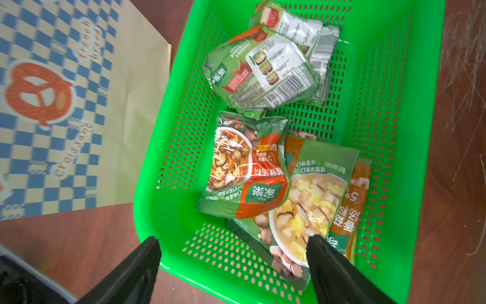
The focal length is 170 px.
**Where should a text box go to avoid covering the green basket at (375, 116), right or left?**
Left

**If the photo were mistakenly rotated 180 degrees and then flipped left-to-right, which side of centre would the green basket at (375, 116) be on, left or right?**
Right

